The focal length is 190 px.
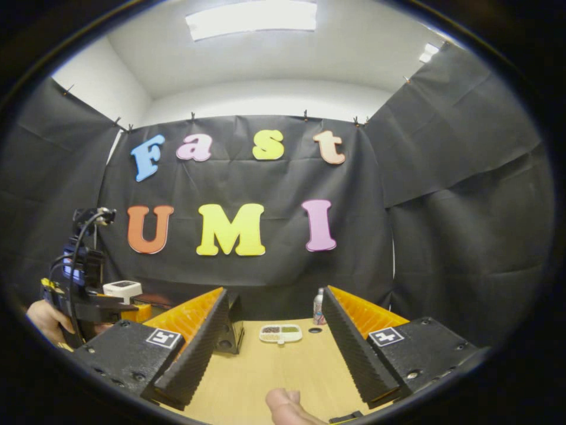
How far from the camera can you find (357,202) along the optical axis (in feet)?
3.318

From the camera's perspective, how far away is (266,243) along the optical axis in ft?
3.006

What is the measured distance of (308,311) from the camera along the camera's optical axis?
848 mm

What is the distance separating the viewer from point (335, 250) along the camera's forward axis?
0.941 meters

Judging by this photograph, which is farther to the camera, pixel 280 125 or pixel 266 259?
pixel 280 125

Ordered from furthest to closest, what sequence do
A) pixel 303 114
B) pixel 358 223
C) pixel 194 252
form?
pixel 303 114
pixel 358 223
pixel 194 252

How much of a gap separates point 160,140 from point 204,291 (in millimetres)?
1036

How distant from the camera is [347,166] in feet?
3.437

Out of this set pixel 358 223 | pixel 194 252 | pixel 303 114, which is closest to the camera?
pixel 194 252

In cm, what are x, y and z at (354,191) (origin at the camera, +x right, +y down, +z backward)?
(40.9, -13.7, -102.7)

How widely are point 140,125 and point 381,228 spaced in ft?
5.927

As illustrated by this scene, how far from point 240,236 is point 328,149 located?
30.11 inches

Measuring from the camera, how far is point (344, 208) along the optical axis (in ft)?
3.255

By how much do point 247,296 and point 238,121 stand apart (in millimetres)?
1178

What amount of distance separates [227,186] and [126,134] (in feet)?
2.773

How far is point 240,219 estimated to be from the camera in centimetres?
93.4

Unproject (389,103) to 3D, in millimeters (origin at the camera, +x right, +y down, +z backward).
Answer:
(688, -788, -861)

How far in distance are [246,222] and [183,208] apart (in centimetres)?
34.9

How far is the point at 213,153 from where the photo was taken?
1.002 metres

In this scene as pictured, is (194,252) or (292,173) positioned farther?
(292,173)

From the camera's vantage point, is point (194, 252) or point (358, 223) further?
point (358, 223)

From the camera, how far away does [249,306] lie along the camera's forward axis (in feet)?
2.723

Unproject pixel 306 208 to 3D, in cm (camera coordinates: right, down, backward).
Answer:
(12.4, -2.3, -97.5)
